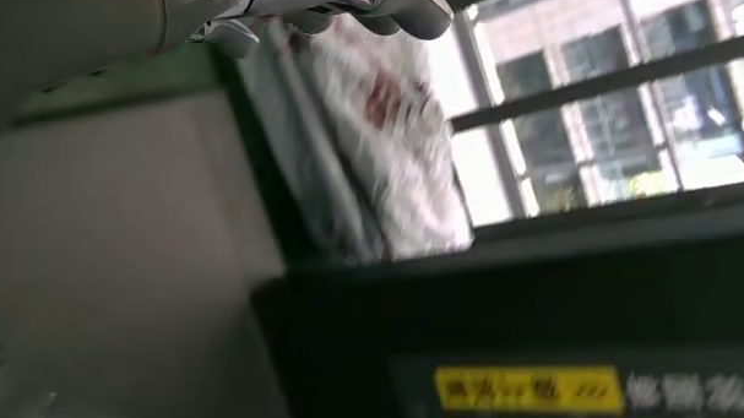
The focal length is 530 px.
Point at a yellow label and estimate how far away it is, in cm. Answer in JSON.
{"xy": [528, 386], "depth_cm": 29.8}
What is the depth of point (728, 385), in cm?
24.9
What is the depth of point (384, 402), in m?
0.350
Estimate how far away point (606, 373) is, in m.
0.275
